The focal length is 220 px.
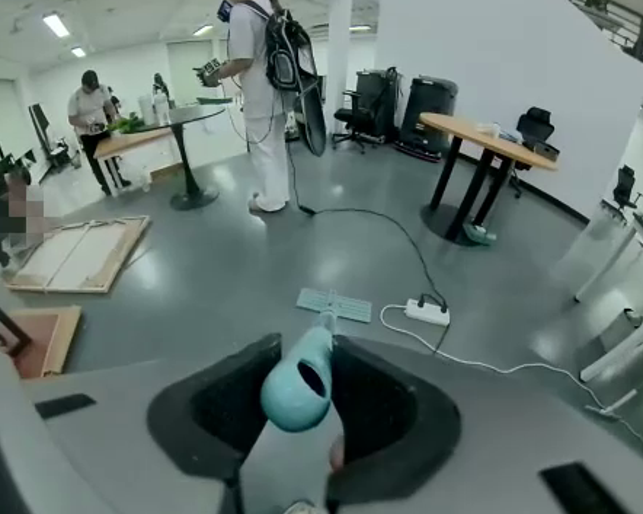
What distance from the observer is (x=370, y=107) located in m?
2.312

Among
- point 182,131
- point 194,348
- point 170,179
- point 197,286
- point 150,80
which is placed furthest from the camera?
point 150,80

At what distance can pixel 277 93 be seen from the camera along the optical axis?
3.276 feet

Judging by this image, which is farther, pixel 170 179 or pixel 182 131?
pixel 170 179

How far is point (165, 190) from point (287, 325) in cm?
179.2

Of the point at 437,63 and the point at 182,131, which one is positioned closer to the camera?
the point at 182,131

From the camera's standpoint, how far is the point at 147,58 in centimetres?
335.5

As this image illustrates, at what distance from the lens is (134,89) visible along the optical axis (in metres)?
3.623

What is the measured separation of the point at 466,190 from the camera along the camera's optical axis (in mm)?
2025

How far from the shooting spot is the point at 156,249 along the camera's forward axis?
1210 mm

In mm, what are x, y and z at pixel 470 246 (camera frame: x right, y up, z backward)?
(1059, 48, -1401)

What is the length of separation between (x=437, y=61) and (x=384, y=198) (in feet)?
8.165

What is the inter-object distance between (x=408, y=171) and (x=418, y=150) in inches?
24.45

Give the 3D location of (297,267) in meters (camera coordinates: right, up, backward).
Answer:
(-0.132, -0.058, -1.206)

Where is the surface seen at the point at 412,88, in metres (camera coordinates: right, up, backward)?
(1.181, 2.090, -2.177)

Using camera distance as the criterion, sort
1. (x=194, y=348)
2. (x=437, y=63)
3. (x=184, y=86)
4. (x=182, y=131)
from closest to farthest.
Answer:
1. (x=194, y=348)
2. (x=182, y=131)
3. (x=437, y=63)
4. (x=184, y=86)

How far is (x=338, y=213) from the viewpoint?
5.202ft

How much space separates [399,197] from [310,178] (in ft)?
2.733

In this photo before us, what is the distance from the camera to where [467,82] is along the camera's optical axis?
6.906ft

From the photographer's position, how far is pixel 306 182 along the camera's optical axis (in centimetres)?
190.0

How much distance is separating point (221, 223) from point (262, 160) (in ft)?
1.710

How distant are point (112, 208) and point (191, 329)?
5.325 feet

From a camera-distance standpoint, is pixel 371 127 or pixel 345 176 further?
pixel 371 127
